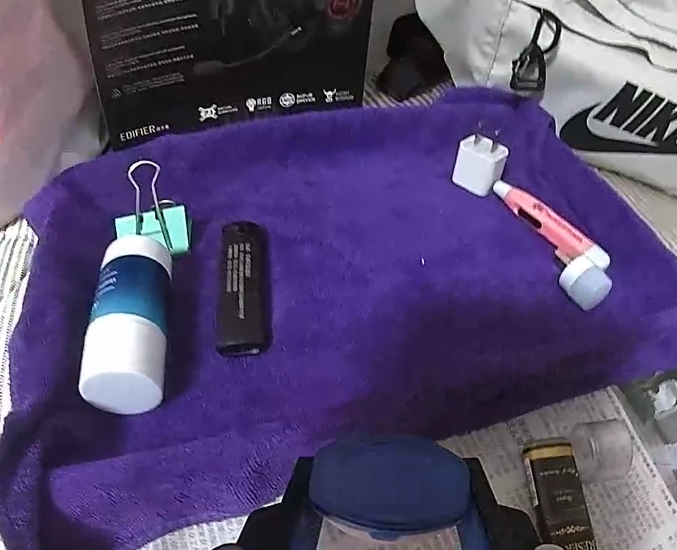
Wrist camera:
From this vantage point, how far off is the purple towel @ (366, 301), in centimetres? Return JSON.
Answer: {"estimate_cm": 21}
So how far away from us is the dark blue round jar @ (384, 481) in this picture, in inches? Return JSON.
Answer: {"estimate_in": 4}
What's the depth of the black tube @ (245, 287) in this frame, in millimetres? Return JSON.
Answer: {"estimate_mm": 207}
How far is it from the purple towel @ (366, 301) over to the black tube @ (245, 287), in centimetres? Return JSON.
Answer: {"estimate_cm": 6}
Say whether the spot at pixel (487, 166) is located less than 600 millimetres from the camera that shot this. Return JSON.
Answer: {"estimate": true}
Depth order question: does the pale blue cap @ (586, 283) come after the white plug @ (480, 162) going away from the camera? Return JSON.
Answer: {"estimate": false}
